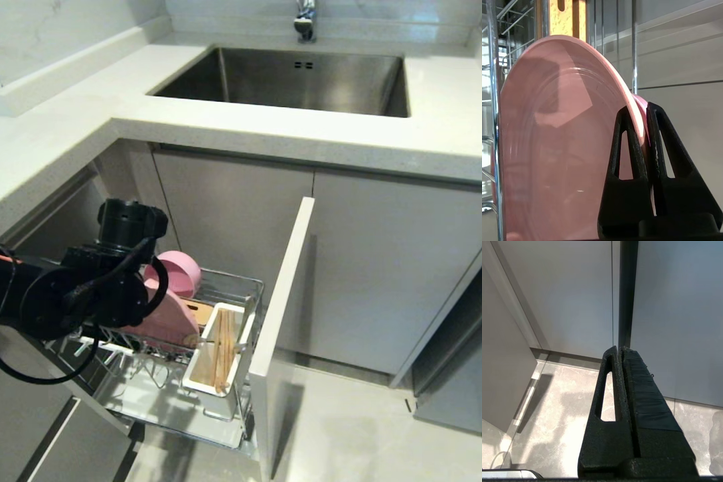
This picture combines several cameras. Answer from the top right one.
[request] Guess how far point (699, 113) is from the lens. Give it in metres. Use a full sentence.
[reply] Relative to the camera, point (699, 113) sits at a depth of 0.356 m.
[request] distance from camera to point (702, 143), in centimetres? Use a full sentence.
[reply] Along the camera's viewing axis, point (702, 143) is 34.9 cm out.
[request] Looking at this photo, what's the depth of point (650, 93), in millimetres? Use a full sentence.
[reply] Relative to the camera, point (650, 93) sits at a depth of 439 mm.
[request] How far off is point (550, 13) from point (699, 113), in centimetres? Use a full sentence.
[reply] The actual distance between point (699, 113) and point (550, 13) is close to 27.0 cm.
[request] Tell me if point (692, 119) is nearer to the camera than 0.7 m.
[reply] yes
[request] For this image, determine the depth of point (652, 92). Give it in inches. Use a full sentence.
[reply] From the lens, point (652, 92) is about 17.1 in away.
